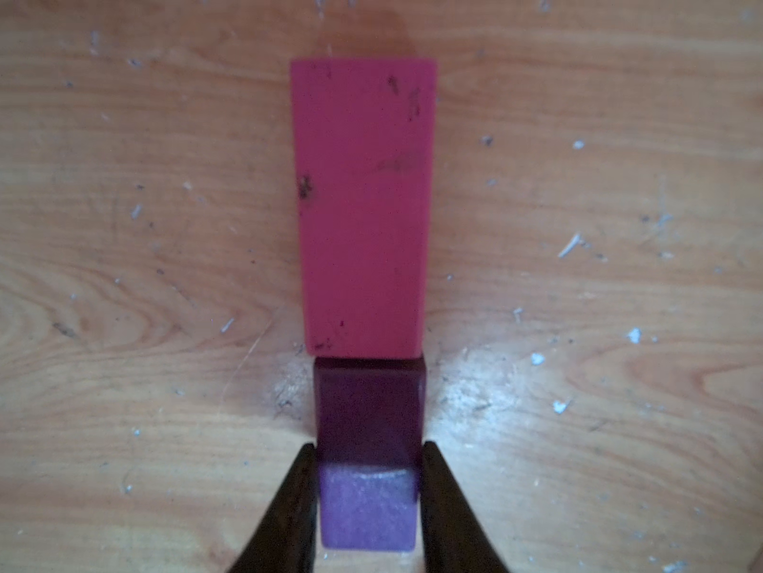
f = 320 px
<question>For this image, determine the depth of the purple painted wooden block near (368, 506). [inches] Answer in JSON.</question>
<answer>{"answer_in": 3.5}</answer>
<question>How far am I from the magenta painted wooden block near (364, 208), measured at the fingertips (inches)? Answer in JSON.</question>
<answer>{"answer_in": 2.7}</answer>
